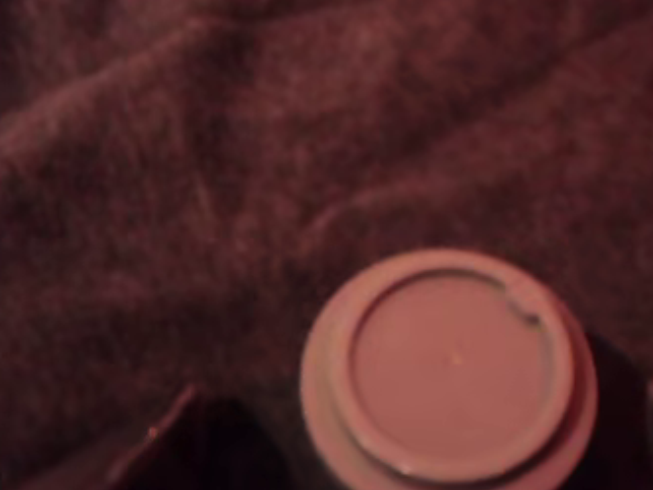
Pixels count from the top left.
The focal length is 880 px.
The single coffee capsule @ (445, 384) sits 4.1 inches from the camera.
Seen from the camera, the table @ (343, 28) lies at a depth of 7.4 inches.
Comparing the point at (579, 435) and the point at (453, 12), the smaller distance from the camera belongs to the point at (579, 435).
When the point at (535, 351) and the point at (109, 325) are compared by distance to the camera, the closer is the point at (535, 351).
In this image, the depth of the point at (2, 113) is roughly 6.8 inches.
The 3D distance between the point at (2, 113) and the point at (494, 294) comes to 4.2 inches.
